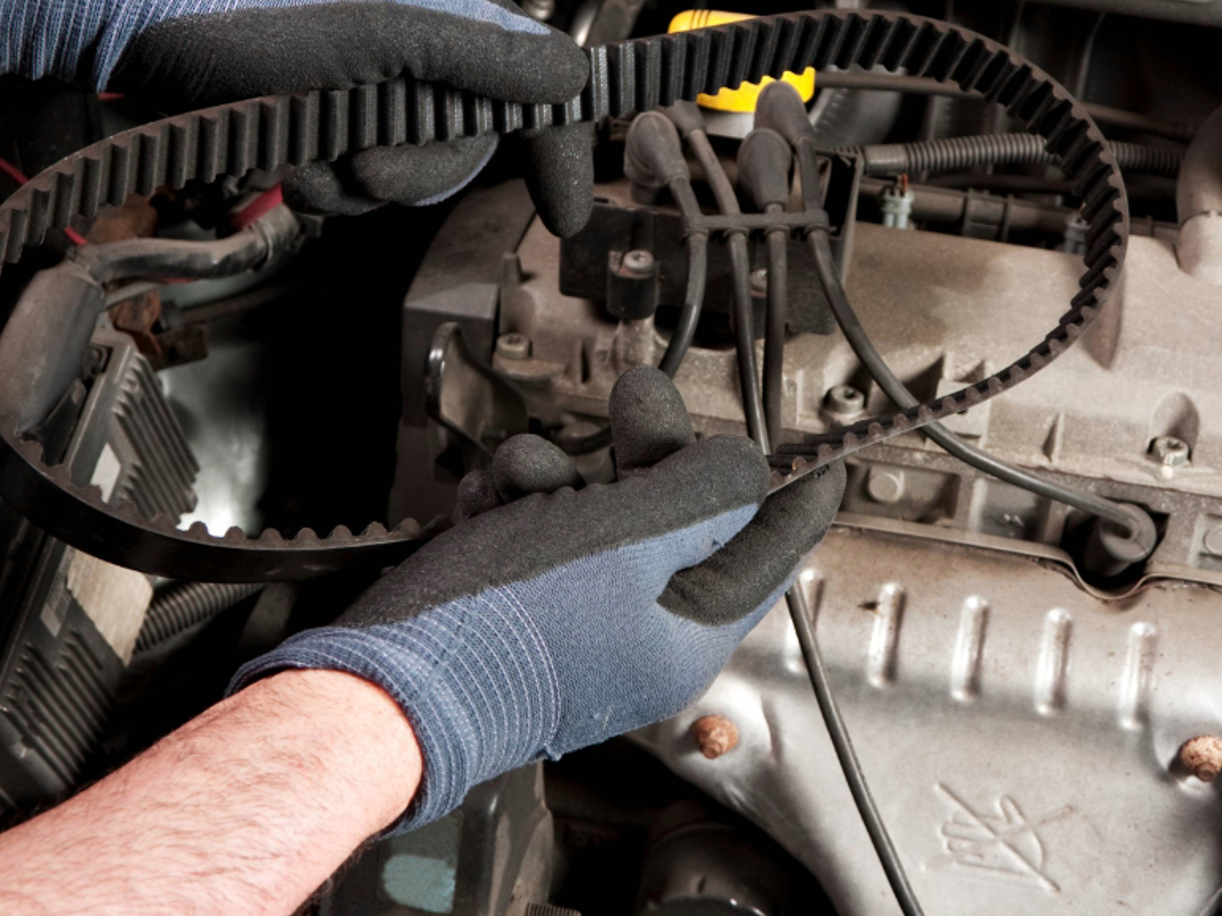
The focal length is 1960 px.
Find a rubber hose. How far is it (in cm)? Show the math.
Position in the image: (1002, 154)
Edges: (863, 154), (1179, 154)
Size in the image = 1179 - 863 = 316 px
Physical size: about 12.0 cm
Distance from the camera = focal length * physical size / size in the image = 1960 * 12.0 / 316 = 74.4 cm
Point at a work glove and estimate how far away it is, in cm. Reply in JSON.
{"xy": [279, 34], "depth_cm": 60.2}
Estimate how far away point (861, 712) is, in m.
0.648
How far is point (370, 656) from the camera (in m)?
0.533
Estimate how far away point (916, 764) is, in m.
0.646
